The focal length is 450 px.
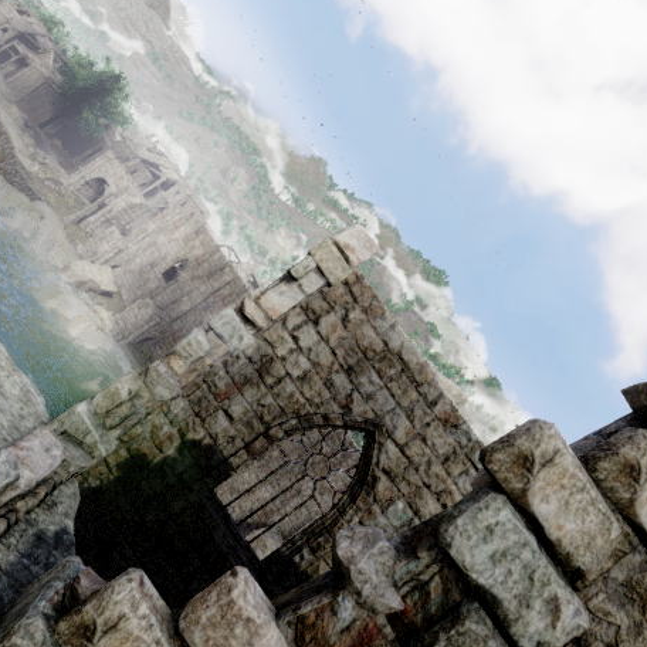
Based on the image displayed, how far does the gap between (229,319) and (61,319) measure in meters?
28.3

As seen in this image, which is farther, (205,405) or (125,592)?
(205,405)

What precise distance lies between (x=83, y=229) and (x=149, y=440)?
40538 mm

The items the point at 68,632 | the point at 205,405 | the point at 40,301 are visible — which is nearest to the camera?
the point at 68,632

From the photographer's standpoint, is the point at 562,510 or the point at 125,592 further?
the point at 562,510

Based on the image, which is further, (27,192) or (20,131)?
(20,131)

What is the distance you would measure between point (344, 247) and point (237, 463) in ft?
13.4

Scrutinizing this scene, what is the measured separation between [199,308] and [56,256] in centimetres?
1232

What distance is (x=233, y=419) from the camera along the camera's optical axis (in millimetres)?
7752

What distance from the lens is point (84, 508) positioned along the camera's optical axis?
751 centimetres

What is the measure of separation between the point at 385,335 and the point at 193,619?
6.15 metres

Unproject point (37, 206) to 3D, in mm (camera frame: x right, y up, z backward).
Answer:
(-25021, 10236, -36525)

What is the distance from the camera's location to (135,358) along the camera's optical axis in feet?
114

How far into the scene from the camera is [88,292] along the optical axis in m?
35.1

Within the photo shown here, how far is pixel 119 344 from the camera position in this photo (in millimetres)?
34173

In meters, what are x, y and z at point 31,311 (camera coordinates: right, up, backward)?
(-18.65, 0.80, -27.35)

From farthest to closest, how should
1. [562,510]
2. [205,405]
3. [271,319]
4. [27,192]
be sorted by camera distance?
[27,192], [205,405], [271,319], [562,510]

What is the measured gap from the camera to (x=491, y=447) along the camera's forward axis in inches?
96.3

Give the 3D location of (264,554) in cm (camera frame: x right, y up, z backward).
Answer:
(-345, -1270, -2670)

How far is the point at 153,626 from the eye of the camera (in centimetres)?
220

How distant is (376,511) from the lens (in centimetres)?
814

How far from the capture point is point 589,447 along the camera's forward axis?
109 inches

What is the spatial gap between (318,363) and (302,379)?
0.37 m
